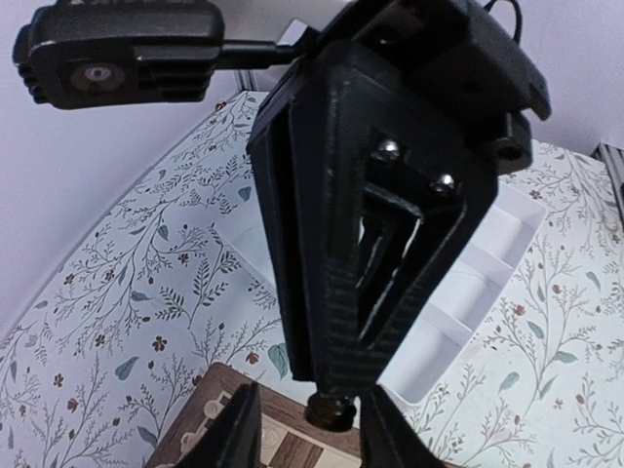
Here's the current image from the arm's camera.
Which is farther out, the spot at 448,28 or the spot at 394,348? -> spot at 394,348
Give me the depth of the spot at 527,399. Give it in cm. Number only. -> 21.5
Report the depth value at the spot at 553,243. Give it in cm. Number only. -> 31.3
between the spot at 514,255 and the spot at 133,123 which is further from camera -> spot at 133,123
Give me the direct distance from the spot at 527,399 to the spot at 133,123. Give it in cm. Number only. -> 62.8
